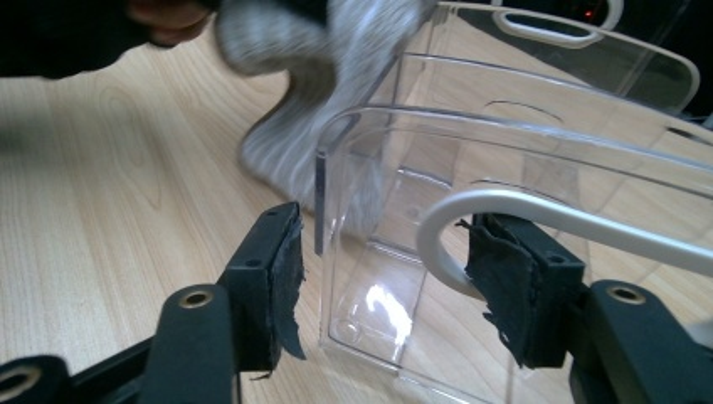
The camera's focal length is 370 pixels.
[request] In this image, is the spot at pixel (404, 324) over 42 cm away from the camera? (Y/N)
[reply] N
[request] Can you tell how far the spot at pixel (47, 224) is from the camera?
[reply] Approximately 22.5 cm
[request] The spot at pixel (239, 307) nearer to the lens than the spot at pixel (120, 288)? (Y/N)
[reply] Y
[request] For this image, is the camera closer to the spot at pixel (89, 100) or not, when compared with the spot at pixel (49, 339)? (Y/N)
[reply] N
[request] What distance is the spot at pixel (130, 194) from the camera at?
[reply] Approximately 24.9 cm
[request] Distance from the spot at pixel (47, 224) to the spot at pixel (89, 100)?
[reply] Approximately 14.5 cm
